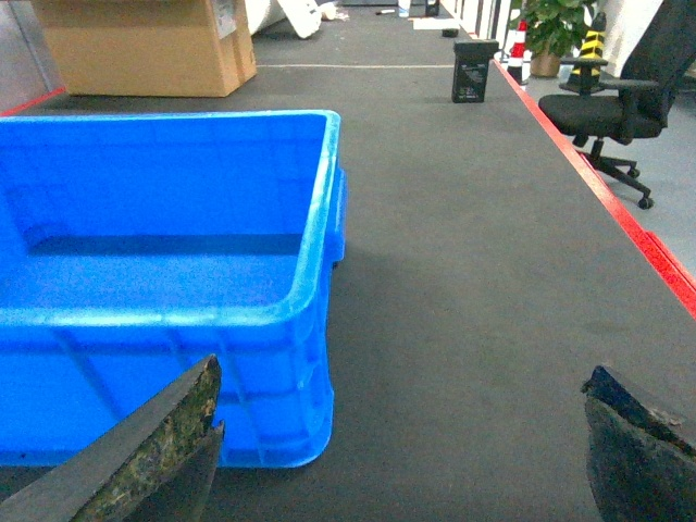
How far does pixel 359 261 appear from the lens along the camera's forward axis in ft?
1.788

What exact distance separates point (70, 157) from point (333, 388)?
1.351 feet

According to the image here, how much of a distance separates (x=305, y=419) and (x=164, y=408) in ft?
0.795

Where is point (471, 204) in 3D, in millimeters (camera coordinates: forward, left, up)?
(658, -174, 98)

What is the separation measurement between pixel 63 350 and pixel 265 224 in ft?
1.073

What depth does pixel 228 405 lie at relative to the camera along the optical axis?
0.285 meters

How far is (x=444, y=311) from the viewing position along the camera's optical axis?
0.469 meters

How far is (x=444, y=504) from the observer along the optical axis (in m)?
0.313

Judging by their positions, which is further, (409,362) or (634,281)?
(634,281)

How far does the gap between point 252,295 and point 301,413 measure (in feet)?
0.683

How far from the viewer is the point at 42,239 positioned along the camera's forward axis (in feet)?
1.874

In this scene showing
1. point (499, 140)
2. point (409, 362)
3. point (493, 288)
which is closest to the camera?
point (409, 362)

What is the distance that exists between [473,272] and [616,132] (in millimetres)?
1901

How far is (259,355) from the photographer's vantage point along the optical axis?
0.835 ft

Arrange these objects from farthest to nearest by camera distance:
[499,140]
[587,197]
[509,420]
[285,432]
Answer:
1. [499,140]
2. [587,197]
3. [509,420]
4. [285,432]

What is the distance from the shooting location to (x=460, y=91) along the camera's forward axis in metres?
1.018

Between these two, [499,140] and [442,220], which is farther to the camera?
[499,140]

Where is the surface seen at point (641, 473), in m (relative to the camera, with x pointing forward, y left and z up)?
(0.079, -0.052, -0.037)

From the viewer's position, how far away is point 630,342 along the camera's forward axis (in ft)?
1.399

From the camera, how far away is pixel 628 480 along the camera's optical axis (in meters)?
0.082

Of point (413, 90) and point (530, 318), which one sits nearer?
point (530, 318)

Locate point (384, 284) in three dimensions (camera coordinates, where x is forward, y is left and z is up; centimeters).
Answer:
(50.8, -3.3, -1.7)

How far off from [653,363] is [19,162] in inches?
28.30
